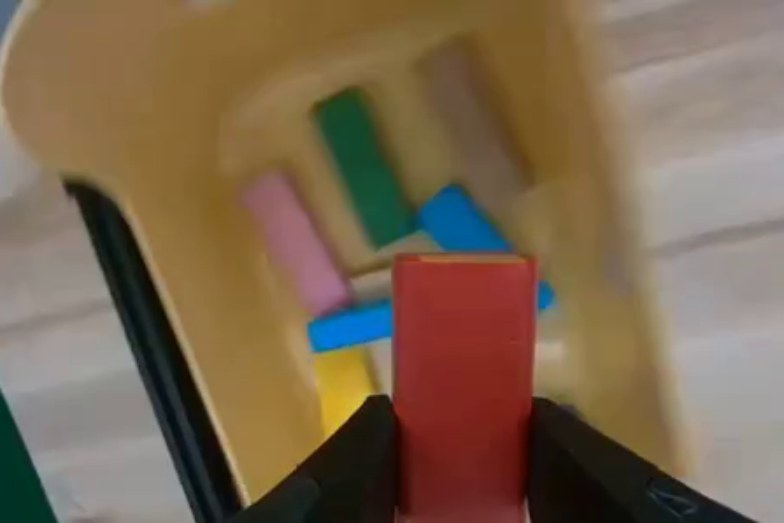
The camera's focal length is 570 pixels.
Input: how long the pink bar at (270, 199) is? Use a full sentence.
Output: The real-world length of the pink bar at (270, 199) comes to approximately 78 mm.
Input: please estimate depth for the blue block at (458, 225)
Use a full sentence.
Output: The blue block at (458, 225) lies at roughly 270 mm from the camera.
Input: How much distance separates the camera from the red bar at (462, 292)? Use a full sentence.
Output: The photo places the red bar at (462, 292) at a depth of 89 mm.
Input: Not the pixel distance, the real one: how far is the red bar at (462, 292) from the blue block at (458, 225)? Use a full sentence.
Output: distance from the red bar at (462, 292) to the blue block at (458, 225) is roughly 187 mm
